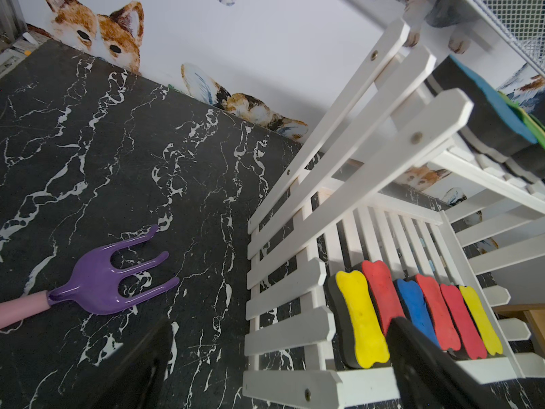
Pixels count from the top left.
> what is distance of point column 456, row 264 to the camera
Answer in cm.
approx. 33.1 cm
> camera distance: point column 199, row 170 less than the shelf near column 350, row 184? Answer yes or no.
no
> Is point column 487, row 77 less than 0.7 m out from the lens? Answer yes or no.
yes
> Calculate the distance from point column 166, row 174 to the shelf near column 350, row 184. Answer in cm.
approx. 29.1 cm
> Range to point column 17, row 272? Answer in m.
approx. 0.234 m
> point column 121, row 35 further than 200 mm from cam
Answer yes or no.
yes
